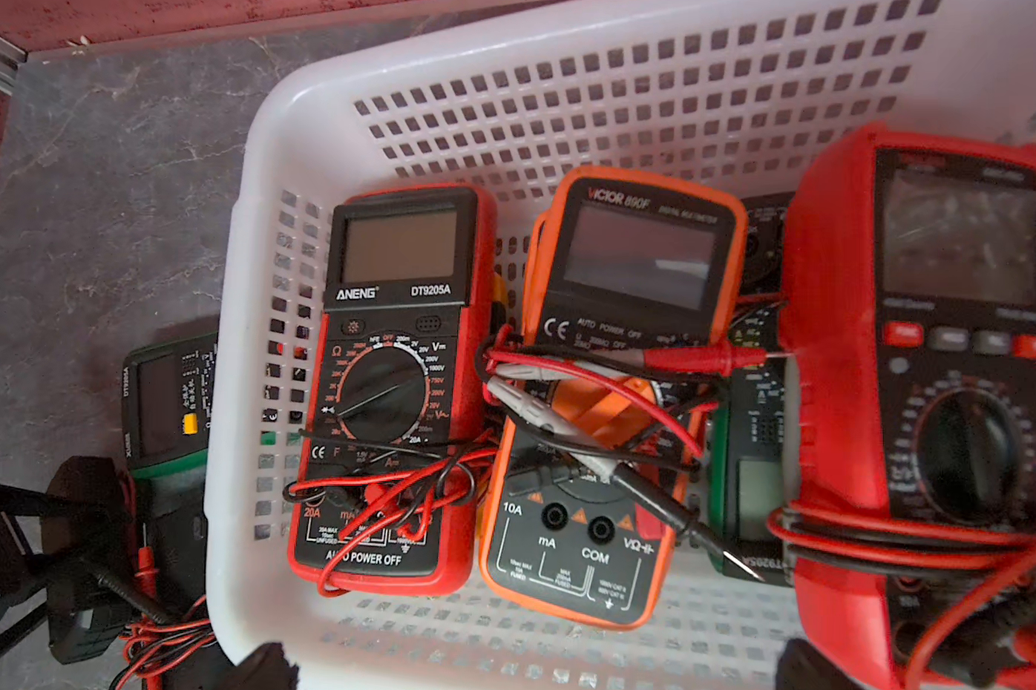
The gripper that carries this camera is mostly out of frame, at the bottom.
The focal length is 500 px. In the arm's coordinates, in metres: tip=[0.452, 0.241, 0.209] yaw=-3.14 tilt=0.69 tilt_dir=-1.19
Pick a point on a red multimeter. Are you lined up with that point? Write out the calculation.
Red multimeter: at (398, 400)
Where the gripper would land if it went straight down: (606, 576)
Error right in the picture ≈ -0.095 m
Error up in the picture ≈ 0.067 m
Picture right, in the arm's axes = (cos(yaw), sin(yaw)) = (cos(-3.14), sin(-3.14)) = (-1.000, -0.002)
Picture up, in the arm's axes = (-sin(yaw), cos(yaw)) = (0.002, -1.000)
Move = error right × picture right + error up × picture up = -0.095 × (-1.000, -0.002) + 0.067 × (0.002, -1.000) = (0.095, -0.067) m
Target = tip + move = (0.452, 0.241) + (0.095, -0.067) = (0.547, 0.174) m
Distance to move = √(0.095² + (-0.067)²) = 0.116 m
Lined up (within 0.02 m)? 0.116 ≥ 0.02, so no
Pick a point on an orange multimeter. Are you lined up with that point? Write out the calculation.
Orange multimeter: at (640, 239)
Where the gripper would land if it went straight down: (606, 576)
Error right in the picture ≈ 0.018 m
Error up in the picture ≈ 0.124 m
Picture right, in the arm's axes = (cos(yaw), sin(yaw)) = (cos(-3.14), sin(-3.14)) = (-1.000, -0.002)
Picture up, in the arm's axes = (-sin(yaw), cos(yaw)) = (0.002, -1.000)
Move = error right × picture right + error up × picture up = 0.018 × (-1.000, -0.002) + 0.124 × (0.002, -1.000) = (-0.018, -0.124) m
Target = tip + move = (0.452, 0.241) + (-0.018, -0.124) = (0.434, 0.117) m
Distance to move = √((-0.018)² + (-0.124)²) = 0.125 m
Lined up (within 0.02 m)? 0.125 ≥ 0.02, so no
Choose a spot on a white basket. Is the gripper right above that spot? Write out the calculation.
White basket: at (700, 78)
Where the gripper would land if it went straight down: (606, 576)
Error right in the picture ≈ 0.044 m
Error up in the picture ≈ 0.195 m
Picture right, in the arm's axes = (cos(yaw), sin(yaw)) = (cos(-3.14), sin(-3.14)) = (-1.000, -0.002)
Picture up, in the arm's axes = (-sin(yaw), cos(yaw)) = (0.002, -1.000)
Move = error right × picture right + error up × picture up = 0.044 × (-1.000, -0.002) + 0.195 × (0.002, -1.000) = (-0.044, -0.195) m
Target = tip + move = (0.452, 0.241) + (-0.044, -0.195) = (0.408, 0.046) m
Distance to move = √((-0.044)² + (-0.195)²) = 0.200 m
Lined up (within 0.02 m)? 0.200 ≥ 0.02, so no
